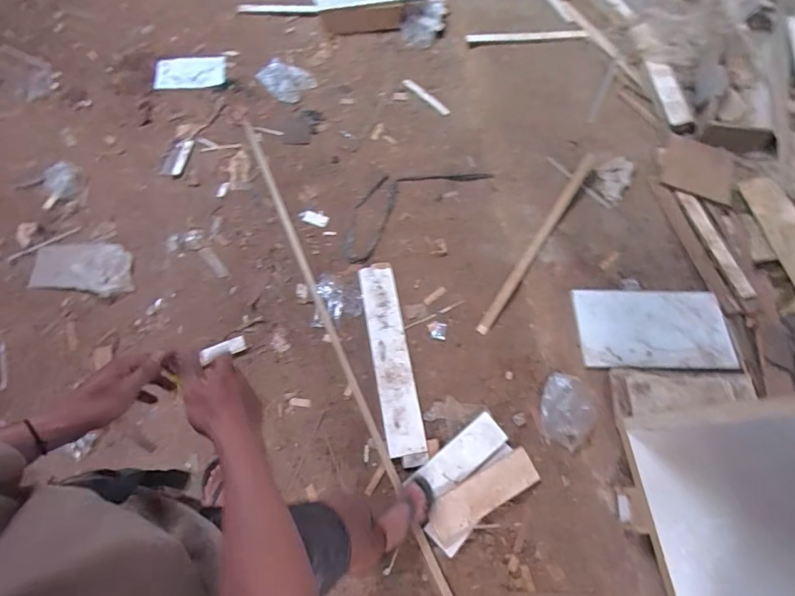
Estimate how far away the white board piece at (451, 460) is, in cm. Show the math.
Endpoints: (407, 482), (487, 411)
True size ~ 34.0 cm
Apparent size = sqrt((487 - 407)**2 + (482 - 411)**2) = 107 px
Focal length ~ 410 px
Depth = focal length * true size / apparent size = 410 * 34.0 / 107 = 130.3 cm
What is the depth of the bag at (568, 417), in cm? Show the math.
Endpoints: (569, 374), (569, 452)
True size ~ 25.9 cm
Apparent size = 452 - 374 = 78 px
Depth = focal length * true size / apparent size = 410 * 25.9 / 78 = 136.1 cm
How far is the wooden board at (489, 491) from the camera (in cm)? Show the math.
Endpoints: (429, 536), (530, 458)
True size ~ 39.4 cm
Apparent size = sqrt((530 - 429)**2 + (536 - 458)**2) = 128 px
Depth = focal length * true size / apparent size = 410 * 39.4 / 128 = 126.2 cm
